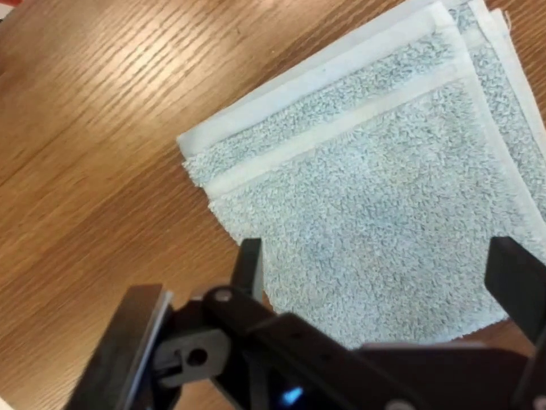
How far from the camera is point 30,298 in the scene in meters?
0.286

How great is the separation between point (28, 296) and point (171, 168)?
0.432ft

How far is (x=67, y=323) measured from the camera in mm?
288

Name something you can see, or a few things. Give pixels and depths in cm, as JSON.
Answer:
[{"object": "dark brown wood-grain table", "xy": [137, 73], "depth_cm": 24.0}]

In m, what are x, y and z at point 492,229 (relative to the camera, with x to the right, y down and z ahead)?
(0.128, 0.014, 0.234)

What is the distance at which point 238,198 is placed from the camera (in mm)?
249

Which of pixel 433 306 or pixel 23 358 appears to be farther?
pixel 23 358

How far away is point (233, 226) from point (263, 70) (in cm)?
9.2

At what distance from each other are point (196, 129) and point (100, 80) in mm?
59

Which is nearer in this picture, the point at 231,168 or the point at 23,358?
the point at 231,168

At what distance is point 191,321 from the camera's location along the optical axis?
0.112m

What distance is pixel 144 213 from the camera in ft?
0.859

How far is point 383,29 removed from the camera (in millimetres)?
217

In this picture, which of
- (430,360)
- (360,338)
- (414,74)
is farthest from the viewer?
(360,338)

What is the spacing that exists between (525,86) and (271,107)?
0.455 ft

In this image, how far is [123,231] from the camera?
26.6 centimetres

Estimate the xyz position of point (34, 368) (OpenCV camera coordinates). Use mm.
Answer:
(-162, 112, 300)

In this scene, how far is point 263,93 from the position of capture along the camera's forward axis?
234 millimetres
